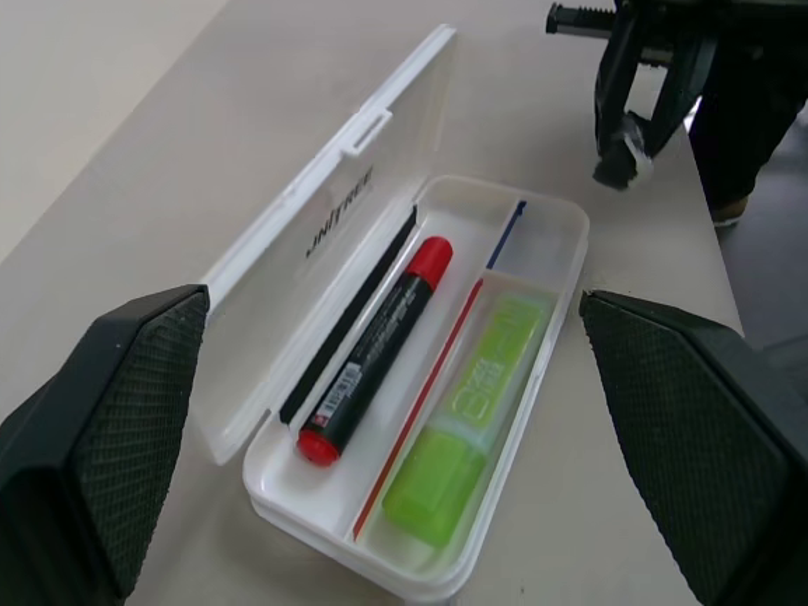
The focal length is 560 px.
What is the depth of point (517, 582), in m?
0.172
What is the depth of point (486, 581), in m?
0.174
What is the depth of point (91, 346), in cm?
7.1
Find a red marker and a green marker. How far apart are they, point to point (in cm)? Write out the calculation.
Red marker: pixel (381, 356), depth ≈ 22.9 cm
Green marker: pixel (465, 424), depth ≈ 20.8 cm
Offset across the image ≈ 3.8 cm
Depth offset = 22.9 − 20.8 = 2.1 cm
Straight-line distance = √(offset across the image² + depth offset²) = √(3.8² + 2.1²) = 4.3 cm
